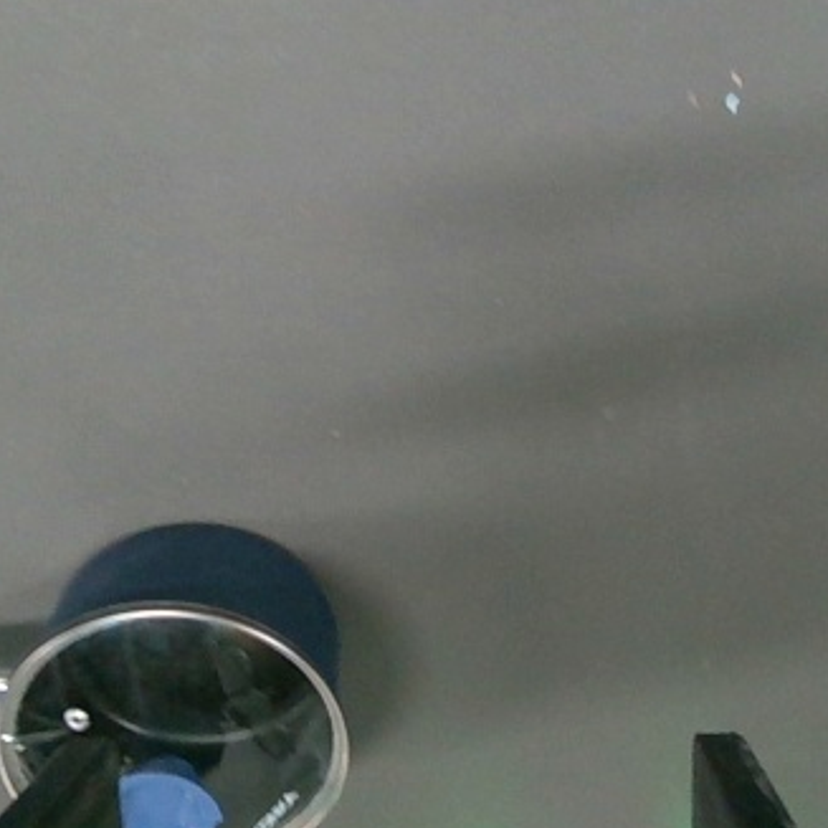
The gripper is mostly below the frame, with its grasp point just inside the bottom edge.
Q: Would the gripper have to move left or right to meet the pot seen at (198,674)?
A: Left
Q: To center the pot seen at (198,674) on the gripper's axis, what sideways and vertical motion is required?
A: 12.3cm to the left, 8.5cm down
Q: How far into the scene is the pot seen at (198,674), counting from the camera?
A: About 47.9cm
